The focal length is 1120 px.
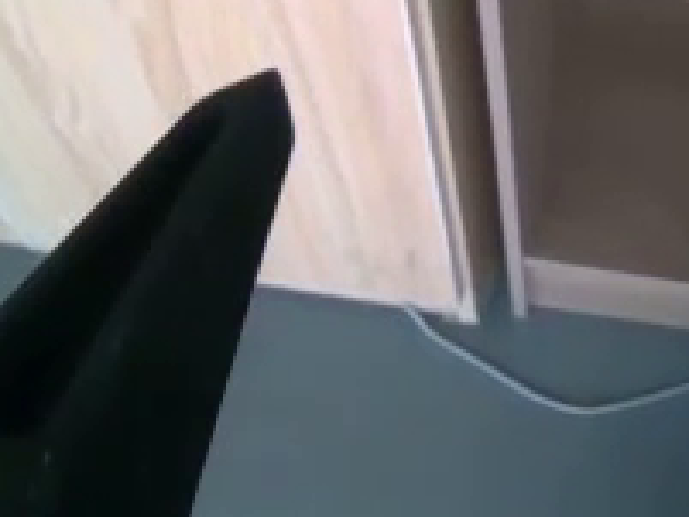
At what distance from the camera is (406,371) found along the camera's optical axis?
1191mm

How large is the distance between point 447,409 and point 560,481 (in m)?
0.138

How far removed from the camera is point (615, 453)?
1.107m

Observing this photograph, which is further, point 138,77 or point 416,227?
point 416,227

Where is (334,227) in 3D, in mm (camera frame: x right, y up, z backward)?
(-7, 28, -1044)

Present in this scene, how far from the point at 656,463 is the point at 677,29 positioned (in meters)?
0.470

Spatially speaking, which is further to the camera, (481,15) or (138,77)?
(138,77)

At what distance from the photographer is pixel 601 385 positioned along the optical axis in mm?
1140

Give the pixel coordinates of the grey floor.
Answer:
(207, 508)

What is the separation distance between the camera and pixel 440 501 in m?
1.123

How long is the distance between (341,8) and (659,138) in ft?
1.575

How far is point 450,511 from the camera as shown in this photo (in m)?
1.116

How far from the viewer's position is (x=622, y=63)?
3.832 feet

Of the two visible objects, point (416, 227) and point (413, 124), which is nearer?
point (413, 124)

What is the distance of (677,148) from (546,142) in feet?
0.461

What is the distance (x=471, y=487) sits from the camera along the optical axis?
1122 millimetres

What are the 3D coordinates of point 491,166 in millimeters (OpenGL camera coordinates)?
(134, 84, -1025)

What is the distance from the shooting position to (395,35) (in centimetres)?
78.1
